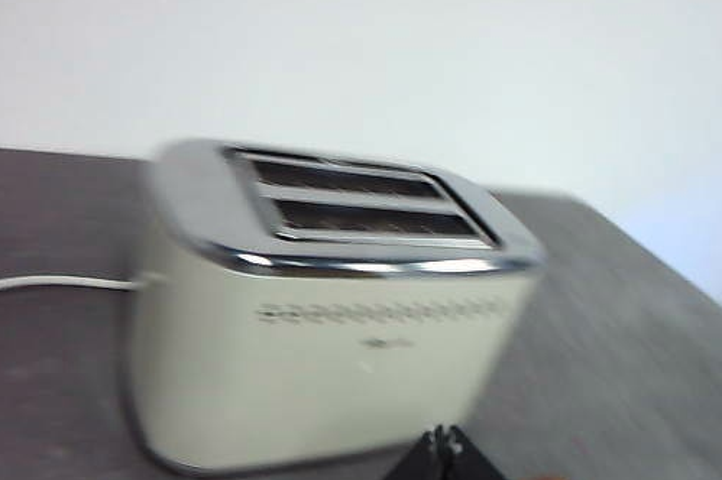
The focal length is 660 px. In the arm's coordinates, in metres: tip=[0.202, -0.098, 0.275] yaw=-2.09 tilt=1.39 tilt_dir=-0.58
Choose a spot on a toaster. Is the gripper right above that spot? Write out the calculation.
Toaster: at (332, 301)
Going straight down, the gripper lands: below the image
Gap right in the image ≈ -0.033 m
Gap up in the image ≈ 0.217 m
Image right, in the arm's axes = (cos(yaw), sin(yaw)) = (cos(-2.09), sin(-2.09)) = (-0.496, -0.868)
Image up, in the arm's axes = (-sin(yaw), cos(yaw)) = (0.868, -0.496)
Move = gap right · image right + gap up · image up = -0.033 · (-0.496, -0.868) + 0.217 · (0.868, -0.496) = (0.205, -0.079) m
New position = tip + move = (0.202, -0.098) + (0.205, -0.079) = (0.407, -0.177) m
Length of the move = √(0.205² + (-0.079)²) = 0.220 m
Lined up (within 0.02 m)? 0.220 ≥ 0.02, so no
